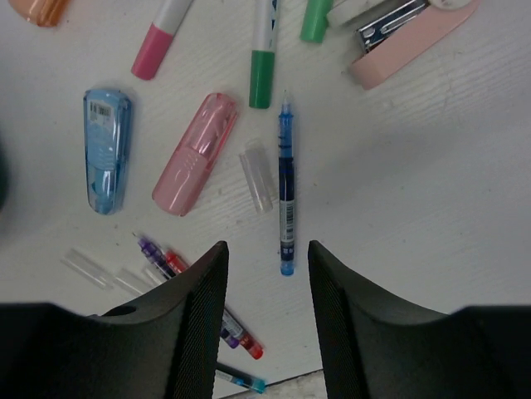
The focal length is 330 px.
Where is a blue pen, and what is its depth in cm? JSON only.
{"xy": [286, 169], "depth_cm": 19.7}
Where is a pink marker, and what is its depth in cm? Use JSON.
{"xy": [170, 16], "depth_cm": 17.4}
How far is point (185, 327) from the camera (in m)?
0.07
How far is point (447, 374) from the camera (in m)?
0.04
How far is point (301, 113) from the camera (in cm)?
19.2
